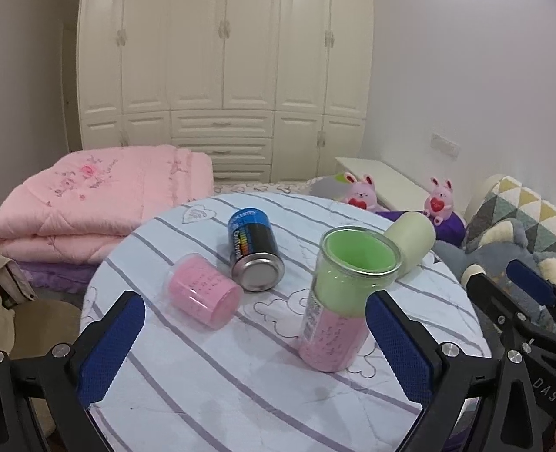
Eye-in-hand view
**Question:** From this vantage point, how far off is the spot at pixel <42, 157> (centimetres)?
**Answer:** Maybe 210.3 centimetres.

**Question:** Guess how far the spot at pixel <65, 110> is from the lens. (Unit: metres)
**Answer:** Approximately 2.437 metres.

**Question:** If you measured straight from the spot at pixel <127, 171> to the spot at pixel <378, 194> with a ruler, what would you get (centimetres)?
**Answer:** Best guess: 121.9 centimetres.

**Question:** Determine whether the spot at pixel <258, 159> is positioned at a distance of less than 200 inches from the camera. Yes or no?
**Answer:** Yes

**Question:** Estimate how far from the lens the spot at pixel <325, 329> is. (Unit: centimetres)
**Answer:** I'd say 21.0 centimetres.

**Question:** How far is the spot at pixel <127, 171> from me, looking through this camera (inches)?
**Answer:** Around 41.8 inches.

